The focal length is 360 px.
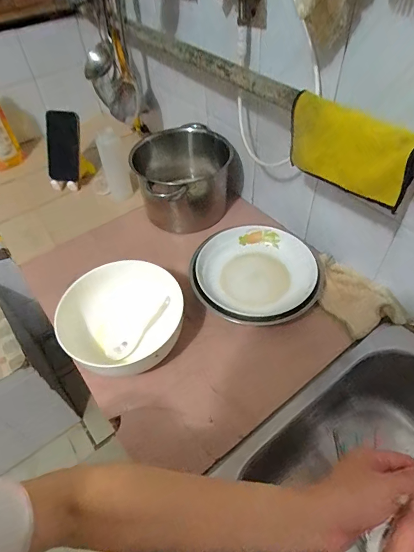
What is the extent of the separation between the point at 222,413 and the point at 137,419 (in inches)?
4.62

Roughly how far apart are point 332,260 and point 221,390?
0.966 feet

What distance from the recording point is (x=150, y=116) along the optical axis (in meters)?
0.906

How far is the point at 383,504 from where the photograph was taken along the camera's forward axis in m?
0.281

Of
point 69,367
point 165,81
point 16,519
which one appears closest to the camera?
point 16,519

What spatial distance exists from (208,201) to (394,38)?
0.371m

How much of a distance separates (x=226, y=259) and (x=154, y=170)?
1.000ft

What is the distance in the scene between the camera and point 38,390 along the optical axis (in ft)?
3.200

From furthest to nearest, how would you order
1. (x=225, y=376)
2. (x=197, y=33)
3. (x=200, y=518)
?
(x=197, y=33) → (x=225, y=376) → (x=200, y=518)

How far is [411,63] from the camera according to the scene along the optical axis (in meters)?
0.394

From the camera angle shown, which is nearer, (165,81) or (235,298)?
(235,298)

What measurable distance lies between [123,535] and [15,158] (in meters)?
0.891

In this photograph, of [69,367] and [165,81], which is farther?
[69,367]

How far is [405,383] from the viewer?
53.8 cm

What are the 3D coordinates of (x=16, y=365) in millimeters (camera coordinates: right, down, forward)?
(-495, 234, 941)

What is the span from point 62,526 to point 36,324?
1132mm

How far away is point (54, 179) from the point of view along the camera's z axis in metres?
0.821

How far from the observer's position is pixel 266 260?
2.093 feet

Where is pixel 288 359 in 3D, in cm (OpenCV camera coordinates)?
(12.2, 12.5, 54.2)

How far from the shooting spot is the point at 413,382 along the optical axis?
53.5 centimetres

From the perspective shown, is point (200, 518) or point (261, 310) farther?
point (261, 310)

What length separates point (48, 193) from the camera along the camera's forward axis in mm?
853

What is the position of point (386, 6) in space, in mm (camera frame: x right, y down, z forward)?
(191, -287, 385)
